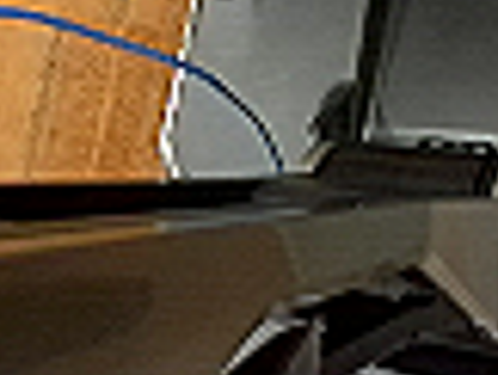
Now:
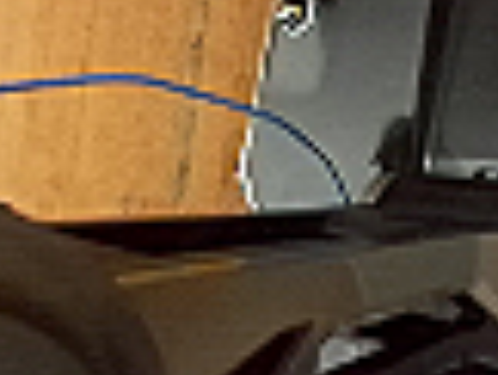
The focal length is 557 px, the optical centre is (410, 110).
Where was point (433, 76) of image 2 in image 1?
[377, 39]
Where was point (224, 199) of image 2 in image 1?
[144, 167]
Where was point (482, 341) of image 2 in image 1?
[430, 318]
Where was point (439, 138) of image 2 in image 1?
[380, 107]
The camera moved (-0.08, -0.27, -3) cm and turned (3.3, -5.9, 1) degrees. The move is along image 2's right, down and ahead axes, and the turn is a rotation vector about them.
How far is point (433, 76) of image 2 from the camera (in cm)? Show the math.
In image 1: (377, 39)
Lens distortion: small
Without the rotation = (377, 39) rotated by (-3.3, 5.9, -1) degrees = (434, 72)
Parallax in y = 72 - 76 = -4 px, too small to triangulate
Depth: about 56.4 cm
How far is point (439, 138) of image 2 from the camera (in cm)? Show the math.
In image 1: (380, 107)
Lens distortion: small
Without the rotation = (380, 107) rotated by (-3.3, 5.9, -1) degrees = (438, 139)
Parallax in x = 438 - 439 = -1 px, too small to triangulate
Depth: about 55.2 cm
